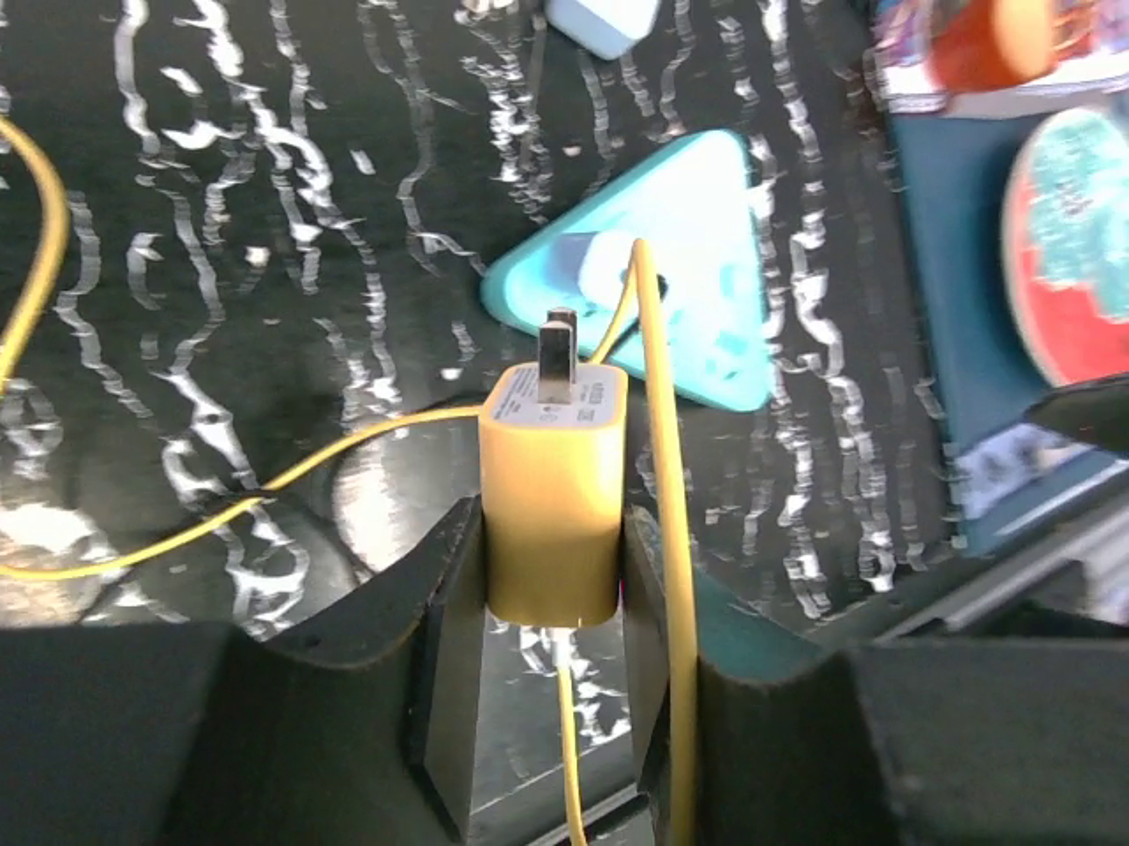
(1) A rangefinder aimed at the plug near <554, 413> accidentally measured the teal triangular socket block near <683, 201> instead. Is the resulting reading for the plug near <554, 413> too high or too low?
Solution: too high
(2) Which of the teal triangular socket block near <683, 201> or the plug near <554, 413> would a ball rolled straight from the camera at constant speed take longer to hit, if aimed at each in turn?
Solution: the teal triangular socket block
